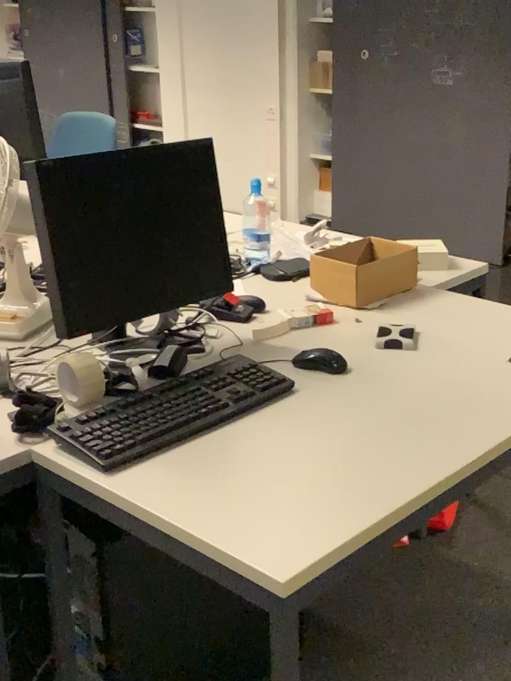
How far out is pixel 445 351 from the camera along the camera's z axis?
80.0 inches

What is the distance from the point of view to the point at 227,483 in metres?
1.55

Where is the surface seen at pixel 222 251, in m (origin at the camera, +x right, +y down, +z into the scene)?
(-0.08, -0.20, 2.23)

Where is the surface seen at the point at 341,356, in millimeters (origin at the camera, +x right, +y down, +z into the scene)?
(179, 33, 2018)

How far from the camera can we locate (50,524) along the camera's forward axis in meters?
1.91

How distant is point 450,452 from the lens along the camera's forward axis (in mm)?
1634

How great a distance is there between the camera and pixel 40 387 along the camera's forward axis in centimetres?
189

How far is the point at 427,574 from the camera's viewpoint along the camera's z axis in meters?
2.54

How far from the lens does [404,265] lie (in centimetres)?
242

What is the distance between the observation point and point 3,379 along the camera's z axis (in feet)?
6.35

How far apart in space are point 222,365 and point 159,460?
14.8 inches

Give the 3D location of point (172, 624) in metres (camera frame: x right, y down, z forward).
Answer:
(-0.17, 0.58, 1.99)

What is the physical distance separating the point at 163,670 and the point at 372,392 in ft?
2.38

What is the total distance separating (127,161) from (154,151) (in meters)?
0.08

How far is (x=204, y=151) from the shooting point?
7.12 ft
